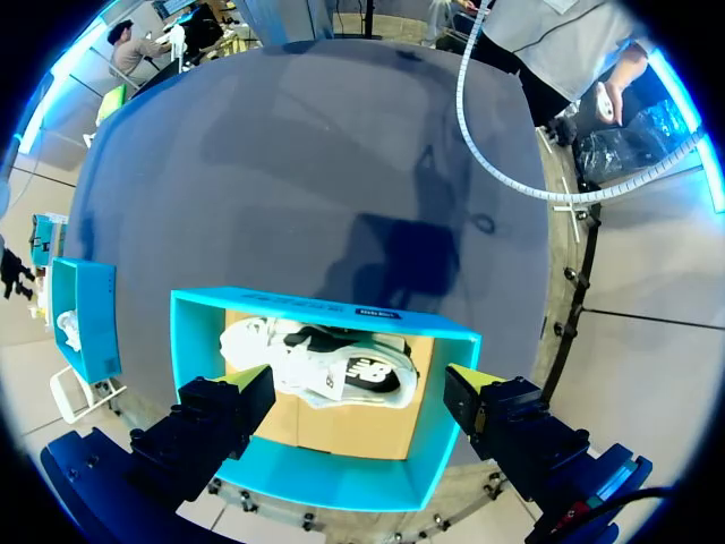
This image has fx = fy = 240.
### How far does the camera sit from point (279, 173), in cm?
37.5 cm

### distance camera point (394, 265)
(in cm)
37.2 cm

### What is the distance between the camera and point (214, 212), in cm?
37.4 cm

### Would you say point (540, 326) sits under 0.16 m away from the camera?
nope

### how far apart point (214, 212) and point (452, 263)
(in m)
0.432 m

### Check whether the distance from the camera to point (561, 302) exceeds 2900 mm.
nope

